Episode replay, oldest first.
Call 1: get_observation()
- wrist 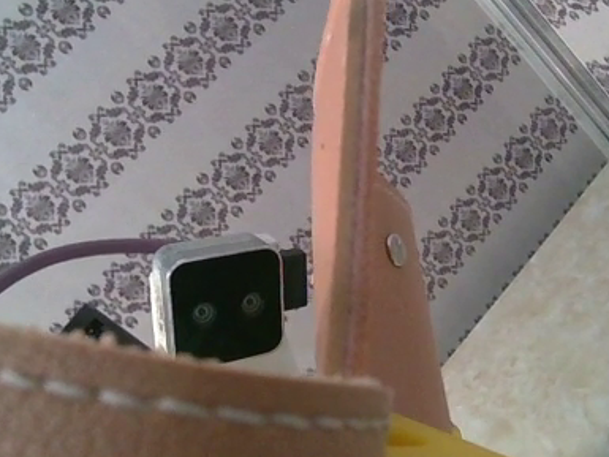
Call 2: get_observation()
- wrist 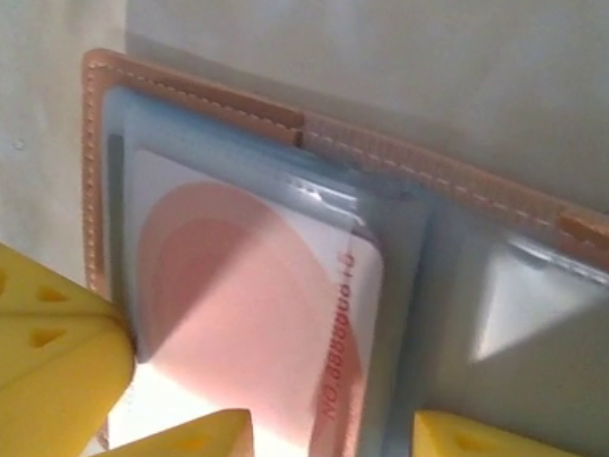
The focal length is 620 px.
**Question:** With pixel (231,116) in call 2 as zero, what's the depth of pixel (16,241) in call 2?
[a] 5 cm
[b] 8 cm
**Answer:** b

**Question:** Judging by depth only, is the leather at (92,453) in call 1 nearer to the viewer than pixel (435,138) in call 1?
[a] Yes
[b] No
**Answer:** a

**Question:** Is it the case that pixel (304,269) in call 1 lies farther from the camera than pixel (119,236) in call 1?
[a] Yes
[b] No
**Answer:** b

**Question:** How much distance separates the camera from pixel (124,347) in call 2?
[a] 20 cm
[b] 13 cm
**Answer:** b

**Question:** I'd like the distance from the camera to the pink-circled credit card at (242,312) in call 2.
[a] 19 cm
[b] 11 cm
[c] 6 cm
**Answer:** b

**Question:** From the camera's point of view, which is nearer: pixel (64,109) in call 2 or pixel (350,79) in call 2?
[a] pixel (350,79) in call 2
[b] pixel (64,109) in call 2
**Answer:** a

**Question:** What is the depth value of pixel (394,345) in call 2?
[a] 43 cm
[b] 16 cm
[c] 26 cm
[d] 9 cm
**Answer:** d

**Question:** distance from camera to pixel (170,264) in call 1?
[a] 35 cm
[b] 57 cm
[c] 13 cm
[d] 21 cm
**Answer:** d

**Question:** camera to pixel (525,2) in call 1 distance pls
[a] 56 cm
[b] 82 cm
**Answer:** b

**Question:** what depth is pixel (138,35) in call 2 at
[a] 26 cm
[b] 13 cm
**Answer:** b

